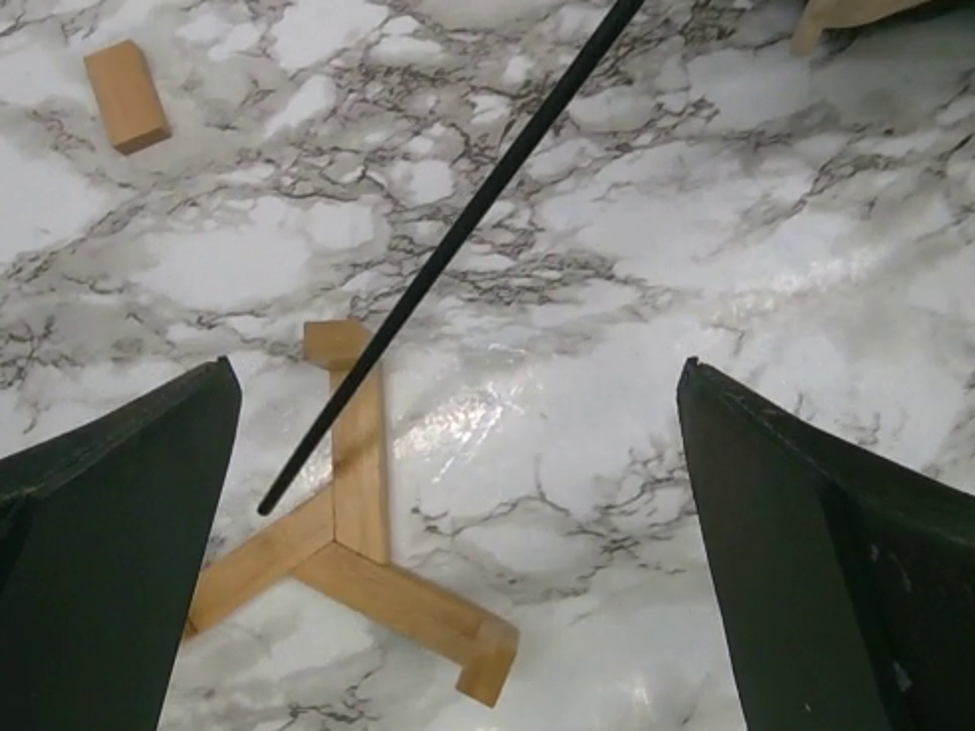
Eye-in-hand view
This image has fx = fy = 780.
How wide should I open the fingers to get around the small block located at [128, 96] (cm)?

2.9 cm wide.

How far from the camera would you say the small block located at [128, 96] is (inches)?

I'd say 14.3 in.

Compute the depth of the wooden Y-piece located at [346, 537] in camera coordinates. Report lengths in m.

Roughly 0.311 m.

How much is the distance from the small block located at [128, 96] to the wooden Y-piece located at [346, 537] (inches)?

Just about 8.9 in.

